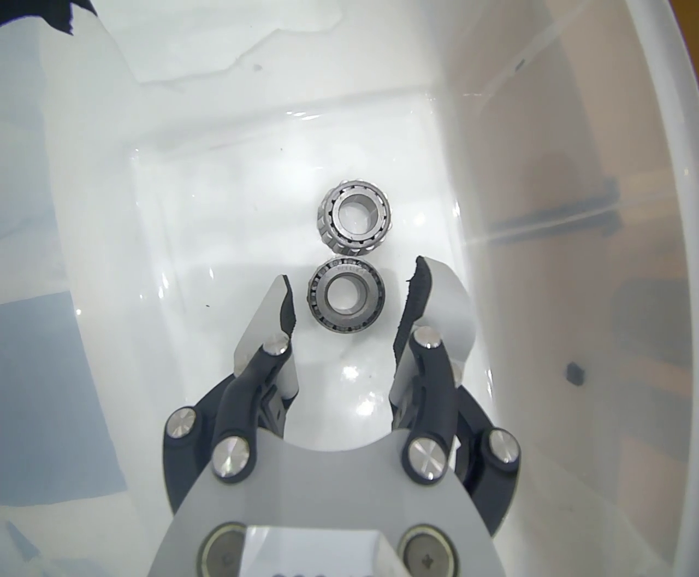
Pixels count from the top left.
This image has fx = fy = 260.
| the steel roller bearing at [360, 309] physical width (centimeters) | 4 |
